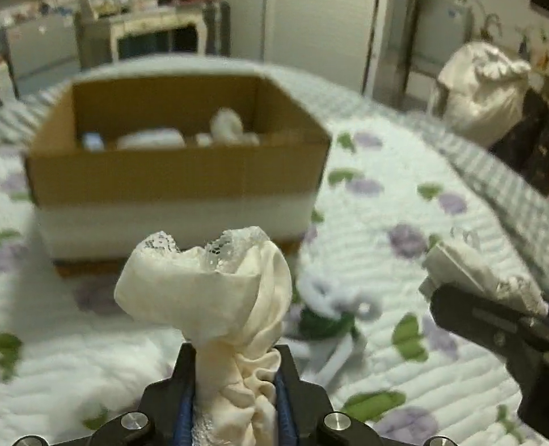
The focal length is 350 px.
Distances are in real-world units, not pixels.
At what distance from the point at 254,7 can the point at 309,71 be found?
2.122 feet

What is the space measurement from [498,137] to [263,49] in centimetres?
176.7

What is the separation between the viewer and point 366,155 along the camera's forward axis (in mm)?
440

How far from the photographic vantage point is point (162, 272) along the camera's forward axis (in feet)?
0.298

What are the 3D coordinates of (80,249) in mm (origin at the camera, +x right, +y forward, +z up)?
(-137, 221, -16)

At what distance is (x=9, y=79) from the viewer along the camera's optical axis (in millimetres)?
1193

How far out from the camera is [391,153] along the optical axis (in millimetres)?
451

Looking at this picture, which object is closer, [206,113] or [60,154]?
[60,154]

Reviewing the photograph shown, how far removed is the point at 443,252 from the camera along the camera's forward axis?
0.132 m

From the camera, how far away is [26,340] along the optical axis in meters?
0.188

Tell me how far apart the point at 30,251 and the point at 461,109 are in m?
1.531

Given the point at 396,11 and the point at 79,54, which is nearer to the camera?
the point at 79,54

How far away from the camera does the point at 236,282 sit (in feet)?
0.297

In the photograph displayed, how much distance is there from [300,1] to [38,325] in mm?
2419

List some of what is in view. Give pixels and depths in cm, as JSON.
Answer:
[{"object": "cream sock", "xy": [231, 294], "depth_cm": 9.0}, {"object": "box", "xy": [180, 175], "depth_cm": 21.2}]

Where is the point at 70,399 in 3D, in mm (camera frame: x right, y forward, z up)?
(-111, 150, -95)

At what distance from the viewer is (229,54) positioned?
2.393m
